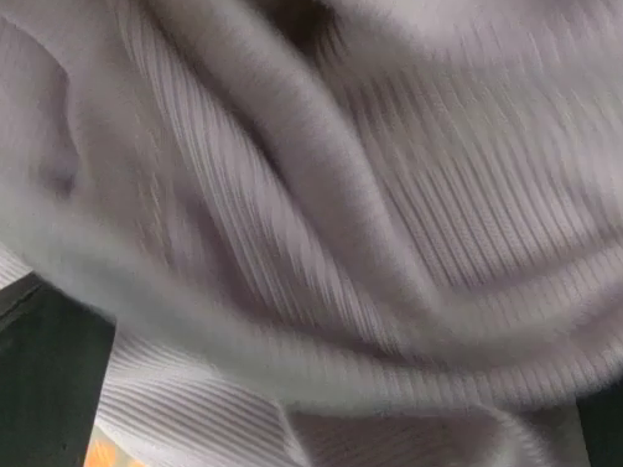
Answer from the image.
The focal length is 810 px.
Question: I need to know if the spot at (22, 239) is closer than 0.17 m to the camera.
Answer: yes

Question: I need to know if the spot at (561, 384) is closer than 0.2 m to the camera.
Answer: yes

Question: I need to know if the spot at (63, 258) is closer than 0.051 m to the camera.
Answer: no

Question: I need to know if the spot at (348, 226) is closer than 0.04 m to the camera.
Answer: no

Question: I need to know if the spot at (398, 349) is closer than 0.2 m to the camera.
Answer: yes

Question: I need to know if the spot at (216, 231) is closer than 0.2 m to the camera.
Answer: yes

